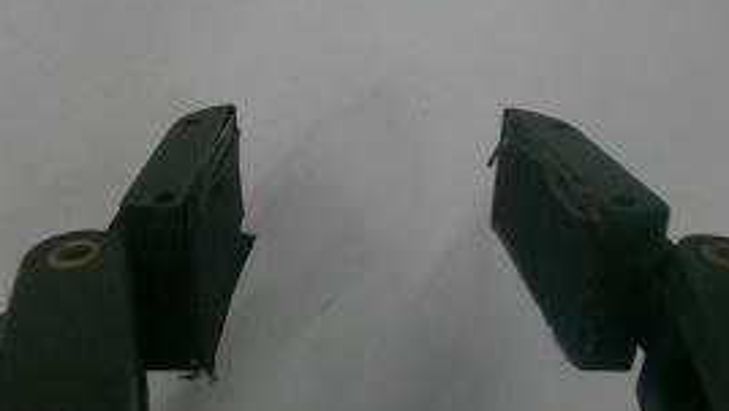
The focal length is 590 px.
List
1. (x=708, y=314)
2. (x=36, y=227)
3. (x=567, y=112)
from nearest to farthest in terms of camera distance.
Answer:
(x=708, y=314), (x=36, y=227), (x=567, y=112)

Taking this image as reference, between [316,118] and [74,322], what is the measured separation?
3.29 inches

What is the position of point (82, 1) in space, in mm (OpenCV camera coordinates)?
(-66, -48, 131)

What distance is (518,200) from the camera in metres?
0.103

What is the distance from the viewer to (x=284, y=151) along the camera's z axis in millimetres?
134

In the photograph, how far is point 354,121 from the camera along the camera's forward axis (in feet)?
0.452

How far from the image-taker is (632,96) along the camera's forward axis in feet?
0.495

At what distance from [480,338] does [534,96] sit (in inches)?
2.35

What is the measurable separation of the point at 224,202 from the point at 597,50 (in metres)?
0.107

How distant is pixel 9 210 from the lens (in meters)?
0.122

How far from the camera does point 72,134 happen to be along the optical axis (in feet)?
0.415

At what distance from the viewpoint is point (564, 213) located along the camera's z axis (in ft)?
0.282

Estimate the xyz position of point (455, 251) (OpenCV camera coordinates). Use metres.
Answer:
(0.021, 0.010, 0.137)

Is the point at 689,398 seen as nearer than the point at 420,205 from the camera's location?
Yes

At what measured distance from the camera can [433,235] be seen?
13.7cm

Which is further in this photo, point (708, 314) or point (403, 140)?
point (403, 140)

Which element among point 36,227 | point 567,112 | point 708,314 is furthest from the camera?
point 567,112

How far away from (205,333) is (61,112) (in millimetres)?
75

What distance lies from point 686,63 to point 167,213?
0.461 ft

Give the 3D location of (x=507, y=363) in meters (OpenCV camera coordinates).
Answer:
(0.032, 0.035, 0.136)

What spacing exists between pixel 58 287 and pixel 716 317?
0.238ft

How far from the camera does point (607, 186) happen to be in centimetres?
8.2
